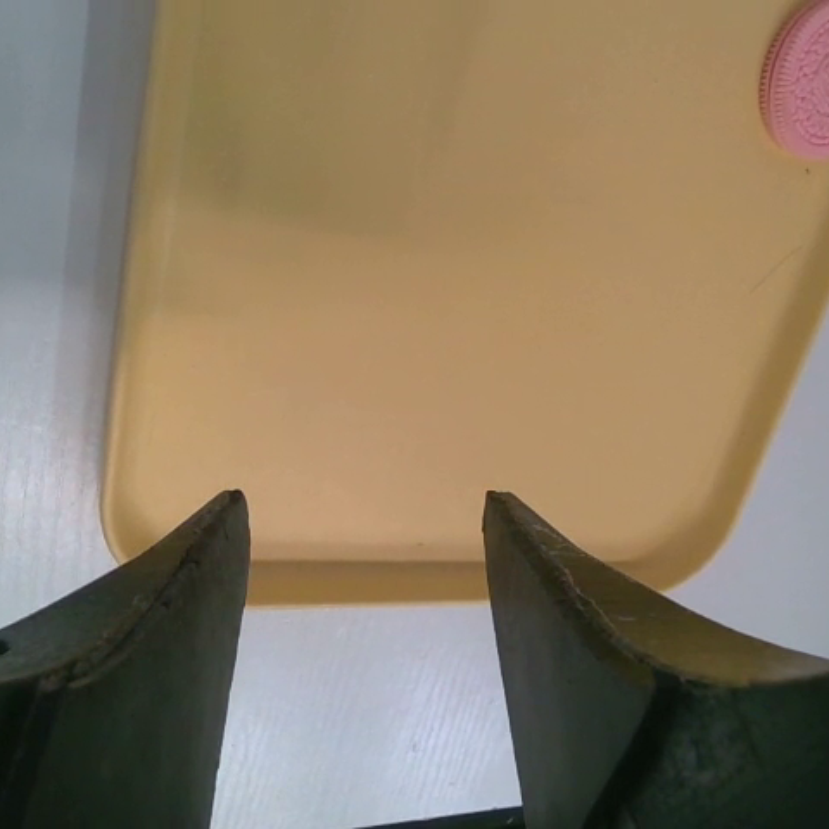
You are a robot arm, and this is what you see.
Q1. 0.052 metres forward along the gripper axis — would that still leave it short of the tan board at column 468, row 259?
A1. yes

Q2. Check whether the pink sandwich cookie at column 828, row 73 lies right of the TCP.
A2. yes

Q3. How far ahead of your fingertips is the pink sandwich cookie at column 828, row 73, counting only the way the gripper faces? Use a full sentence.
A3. To be level with the pink sandwich cookie at column 828, row 73, the gripper must still advance 0.138 metres.

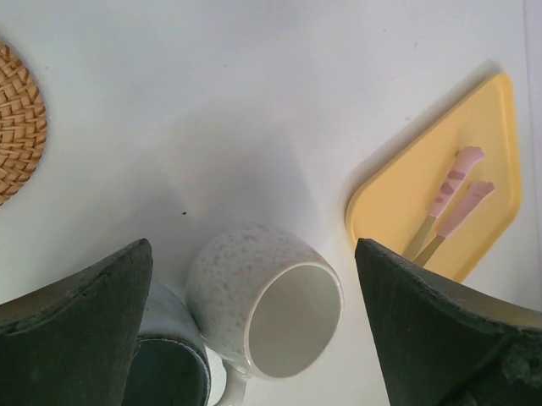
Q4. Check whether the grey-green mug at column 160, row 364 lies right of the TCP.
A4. no

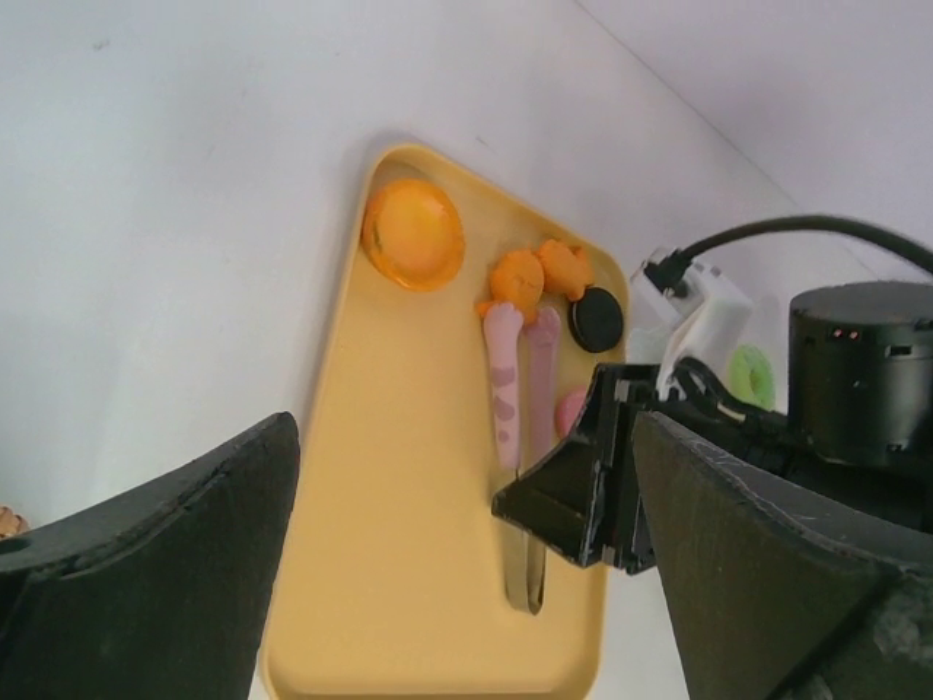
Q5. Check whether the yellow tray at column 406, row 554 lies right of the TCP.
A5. no

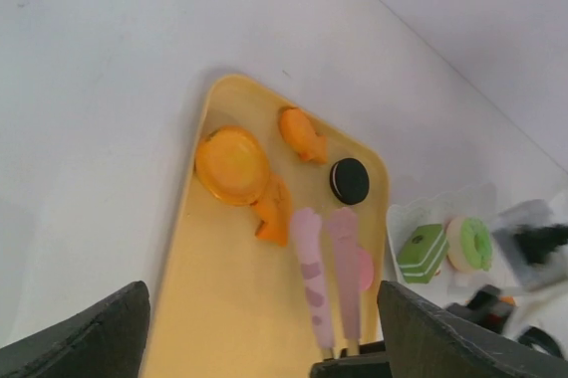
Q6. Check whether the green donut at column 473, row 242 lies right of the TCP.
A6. yes

